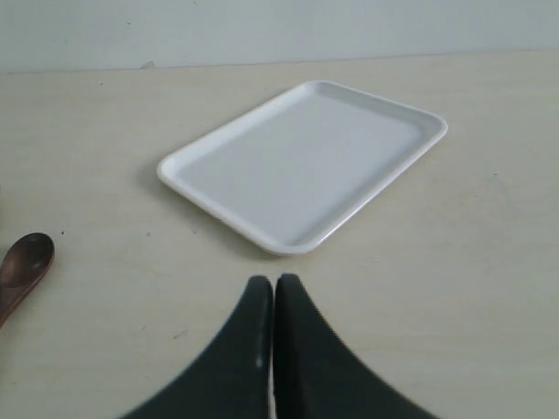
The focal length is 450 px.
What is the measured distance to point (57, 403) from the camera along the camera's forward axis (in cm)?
27.6

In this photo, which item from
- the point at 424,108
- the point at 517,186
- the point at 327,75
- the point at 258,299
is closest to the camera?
the point at 258,299

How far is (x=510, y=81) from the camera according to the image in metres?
0.541

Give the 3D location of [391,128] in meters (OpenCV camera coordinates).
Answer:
(0.119, -0.086, 0.477)

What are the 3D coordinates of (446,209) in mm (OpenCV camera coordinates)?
(140, -1, 381)

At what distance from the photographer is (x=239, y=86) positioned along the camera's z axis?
57.8 centimetres

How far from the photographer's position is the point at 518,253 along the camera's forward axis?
0.340 metres

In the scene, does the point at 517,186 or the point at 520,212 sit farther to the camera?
the point at 517,186

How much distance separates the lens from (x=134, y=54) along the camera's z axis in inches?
25.01

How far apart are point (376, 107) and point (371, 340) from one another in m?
0.298

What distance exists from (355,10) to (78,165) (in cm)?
39.3

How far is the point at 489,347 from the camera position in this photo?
286mm

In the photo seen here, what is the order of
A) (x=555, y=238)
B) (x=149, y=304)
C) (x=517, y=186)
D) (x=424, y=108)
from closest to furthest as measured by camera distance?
(x=149, y=304)
(x=555, y=238)
(x=517, y=186)
(x=424, y=108)

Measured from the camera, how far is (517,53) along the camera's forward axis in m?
0.599

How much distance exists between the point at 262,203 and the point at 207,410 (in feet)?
1.106

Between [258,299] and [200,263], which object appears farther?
[200,263]

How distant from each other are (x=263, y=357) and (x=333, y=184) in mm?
340

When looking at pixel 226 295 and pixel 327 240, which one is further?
pixel 327 240

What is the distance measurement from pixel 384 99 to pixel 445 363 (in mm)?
314

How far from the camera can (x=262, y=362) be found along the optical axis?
0.257 feet

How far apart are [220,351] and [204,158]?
1.275 feet

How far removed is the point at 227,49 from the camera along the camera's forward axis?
0.625 m

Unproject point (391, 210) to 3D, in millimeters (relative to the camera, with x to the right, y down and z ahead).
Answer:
(94, 1, 383)
